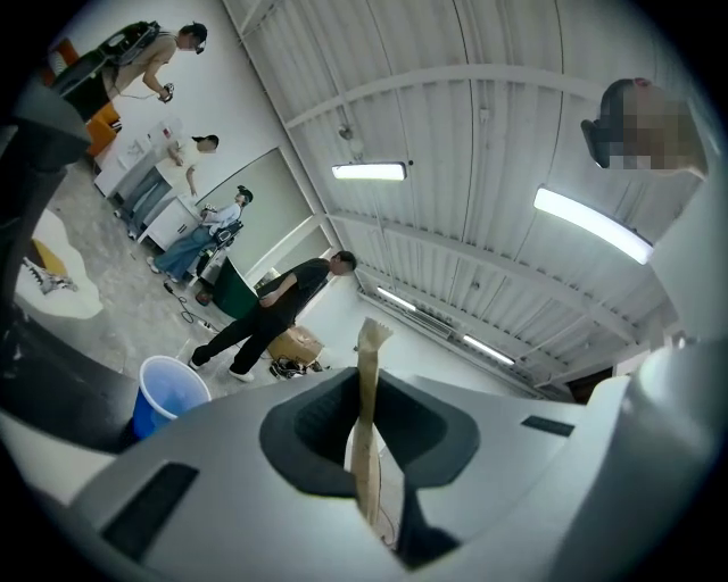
nearest pick (the spot at <445, 256>, the spot at <410, 294>):
spot at <445, 256>
the spot at <433, 282> camera range (feet):
10.5
distance from camera to the spot at <396, 225> (feet):
8.6
the spot at <416, 323> depth value (feet):
14.4
depth of the spot at <307, 189> (feet):
9.8
distance from camera to the spot at <519, 340> (feet):
8.4
measured distance the spot at <396, 225> to the spot at <445, 256> (feet):
3.0
the spot at <519, 340> to the spot at <433, 282> straight line (feet):
6.8
